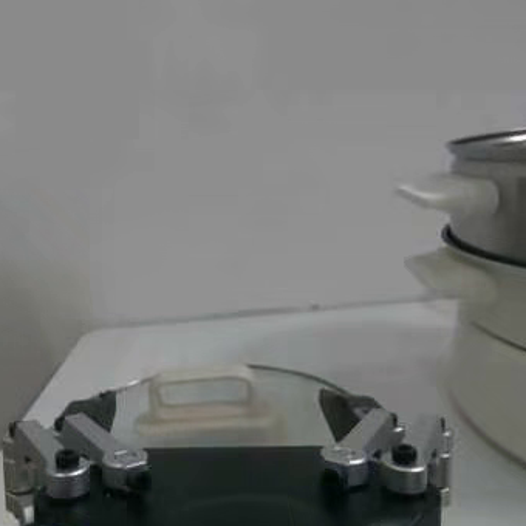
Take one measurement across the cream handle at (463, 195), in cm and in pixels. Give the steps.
True size ≈ 6.4 cm
Endpoints: (401, 195), (498, 195)
Size in the image = 498 - 401 = 97 px
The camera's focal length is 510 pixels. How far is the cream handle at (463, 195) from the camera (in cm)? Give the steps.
Distance from the camera = focal length * true size / size in the image = 510 * 6.4 / 97 = 33.6 cm
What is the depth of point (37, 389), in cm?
76.8
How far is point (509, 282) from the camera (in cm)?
32.6
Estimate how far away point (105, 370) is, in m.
0.584
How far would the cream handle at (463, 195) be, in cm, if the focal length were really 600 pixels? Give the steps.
Distance from the camera = focal length * true size / size in the image = 600 * 6.4 / 97 = 39.6 cm
